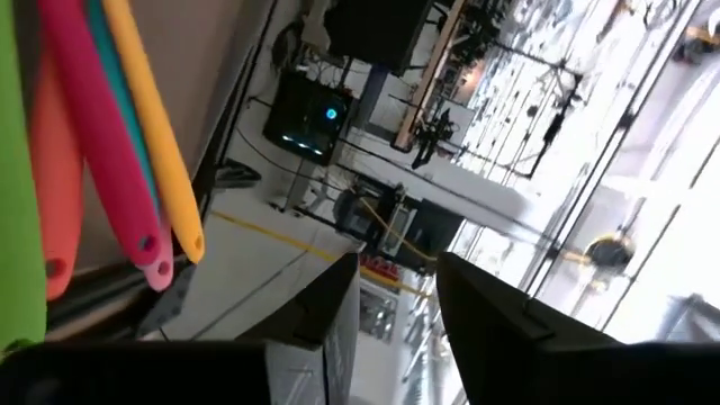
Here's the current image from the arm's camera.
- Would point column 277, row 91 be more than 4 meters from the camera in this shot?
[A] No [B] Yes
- [A]
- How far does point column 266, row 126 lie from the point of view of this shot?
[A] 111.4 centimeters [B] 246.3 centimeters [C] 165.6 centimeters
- [B]
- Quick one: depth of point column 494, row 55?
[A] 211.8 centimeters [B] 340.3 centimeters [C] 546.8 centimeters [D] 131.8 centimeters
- [B]
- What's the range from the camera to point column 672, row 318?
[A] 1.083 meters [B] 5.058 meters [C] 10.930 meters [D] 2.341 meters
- [D]
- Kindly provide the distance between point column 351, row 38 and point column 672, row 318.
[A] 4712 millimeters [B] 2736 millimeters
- [B]
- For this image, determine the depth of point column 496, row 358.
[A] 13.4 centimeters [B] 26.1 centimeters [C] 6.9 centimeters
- [C]
